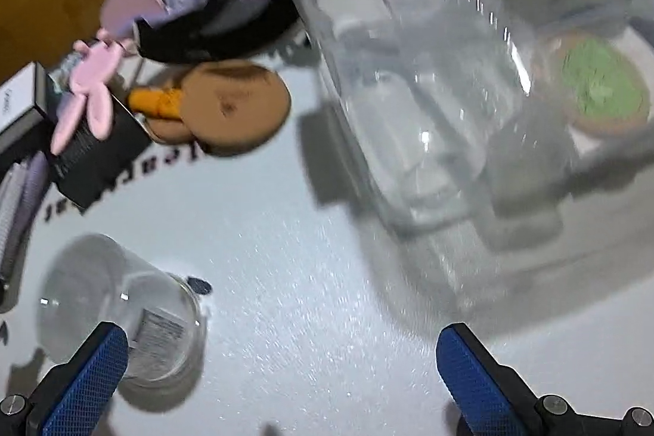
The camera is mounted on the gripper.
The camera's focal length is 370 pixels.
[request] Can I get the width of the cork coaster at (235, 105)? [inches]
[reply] around 3.8 in
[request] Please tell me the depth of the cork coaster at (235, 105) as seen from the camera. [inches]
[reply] around 11.9 in
